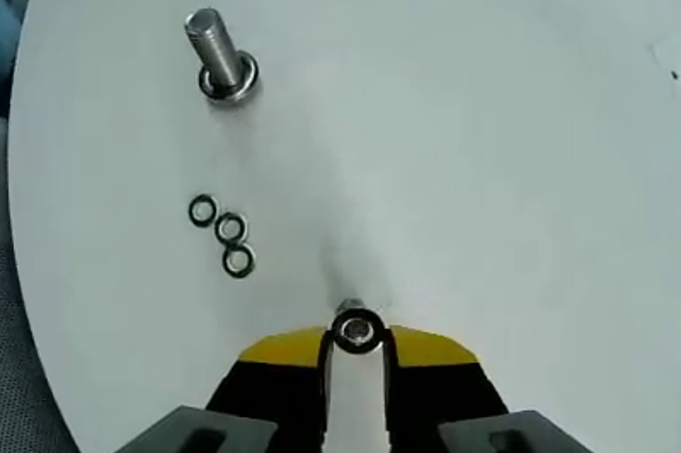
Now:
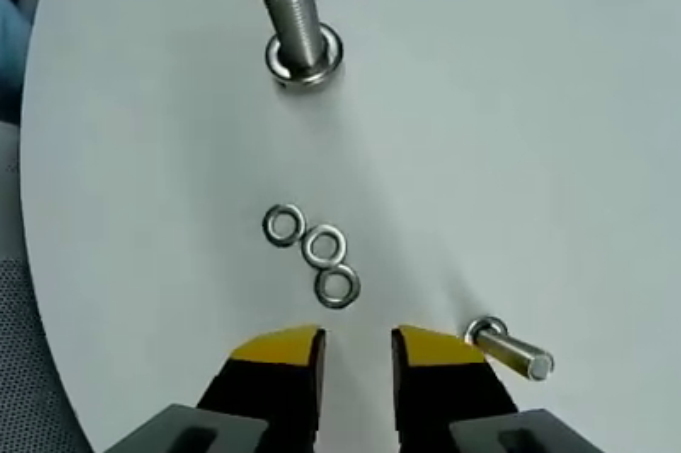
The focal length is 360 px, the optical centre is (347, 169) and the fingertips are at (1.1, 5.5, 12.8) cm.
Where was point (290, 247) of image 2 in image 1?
[207, 228]
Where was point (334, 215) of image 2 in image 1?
[242, 205]
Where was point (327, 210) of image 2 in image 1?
[238, 200]
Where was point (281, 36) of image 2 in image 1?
[208, 65]
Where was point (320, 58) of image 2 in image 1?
[240, 80]
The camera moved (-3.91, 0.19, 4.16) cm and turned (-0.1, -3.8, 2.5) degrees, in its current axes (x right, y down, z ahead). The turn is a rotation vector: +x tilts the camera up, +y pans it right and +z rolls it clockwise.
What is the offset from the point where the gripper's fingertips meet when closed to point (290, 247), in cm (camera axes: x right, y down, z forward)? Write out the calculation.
Same point in image 1: (207, 228)
Lens distortion: too large to triangulate
Estimated depth ≈ 15.2 cm
Right of the camera = (x - centre x) × depth / focal length = (290 - 347) × 15.2 / 360 = -2.4 cm
Down from the camera = (y - centre y) × depth / focal length = (247 - 169) × 15.2 / 360 = 3.3 cm
From the fingertips = (right, down, depth) - fingertips = (-2.4, 3.3, 15.2) - (1.1, 5.5, 12.8) = (-3.5, -2.2, 2.4) cm
Between the fingers? no
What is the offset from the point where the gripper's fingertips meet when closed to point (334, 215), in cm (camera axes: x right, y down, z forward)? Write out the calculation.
Same point in image 1: (242, 205)
Lens distortion: too large to triangulate
Estimated depth ≈ 15.5 cm
Right of the camera = (x - centre x) × depth / focal length = (334 - 347) × 15.5 / 360 = -0.6 cm
Down from the camera = (y - centre y) × depth / focal length = (215 - 169) × 15.5 / 360 = 2.0 cm
From the fingertips = (right, down, depth) - fingertips = (-0.6, 2.0, 15.5) - (1.1, 5.5, 12.8) = (-1.7, -3.5, 2.7) cm
Between the fingers? no
